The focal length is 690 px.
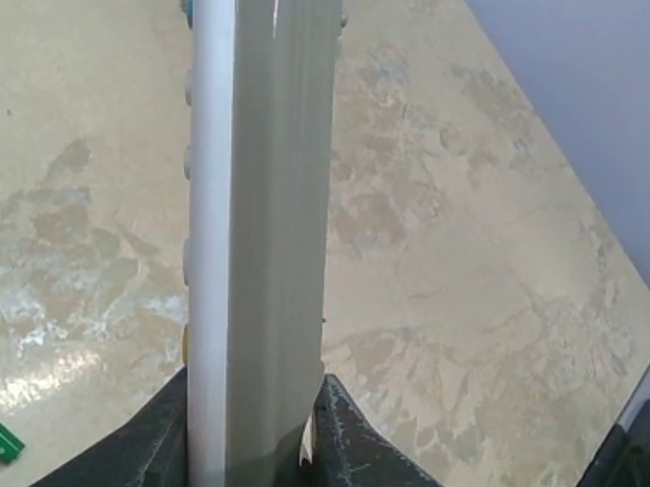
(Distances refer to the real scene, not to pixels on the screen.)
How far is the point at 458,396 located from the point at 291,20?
38.2 cm

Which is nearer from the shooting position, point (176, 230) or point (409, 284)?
point (176, 230)

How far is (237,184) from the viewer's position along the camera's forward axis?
0.321ft

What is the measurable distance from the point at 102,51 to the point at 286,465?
333 mm

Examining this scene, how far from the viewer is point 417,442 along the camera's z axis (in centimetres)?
40.2

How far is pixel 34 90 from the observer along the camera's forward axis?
34.2cm

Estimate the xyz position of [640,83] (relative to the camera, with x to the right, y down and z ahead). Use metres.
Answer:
(0.319, -0.162, 0.707)

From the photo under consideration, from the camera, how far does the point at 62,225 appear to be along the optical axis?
0.317 metres

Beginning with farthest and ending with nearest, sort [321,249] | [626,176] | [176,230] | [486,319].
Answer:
1. [626,176]
2. [486,319]
3. [176,230]
4. [321,249]

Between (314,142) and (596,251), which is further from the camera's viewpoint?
(596,251)

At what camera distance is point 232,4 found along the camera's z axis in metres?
0.094

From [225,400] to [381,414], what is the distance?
30.6 centimetres

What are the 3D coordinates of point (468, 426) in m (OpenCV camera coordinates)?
(0.092, 0.118, 0.437)

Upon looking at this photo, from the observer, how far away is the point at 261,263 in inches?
3.93

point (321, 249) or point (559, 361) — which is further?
point (559, 361)

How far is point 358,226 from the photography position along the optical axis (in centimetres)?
45.7

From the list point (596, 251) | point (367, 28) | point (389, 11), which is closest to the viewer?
point (367, 28)

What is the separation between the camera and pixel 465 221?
0.547 meters

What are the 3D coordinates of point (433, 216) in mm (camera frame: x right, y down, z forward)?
(82, -20, 522)

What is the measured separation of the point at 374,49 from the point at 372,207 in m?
0.169

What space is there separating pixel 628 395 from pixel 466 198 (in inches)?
8.78

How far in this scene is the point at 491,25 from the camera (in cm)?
77.7

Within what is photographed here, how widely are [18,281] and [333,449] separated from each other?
23.5 cm
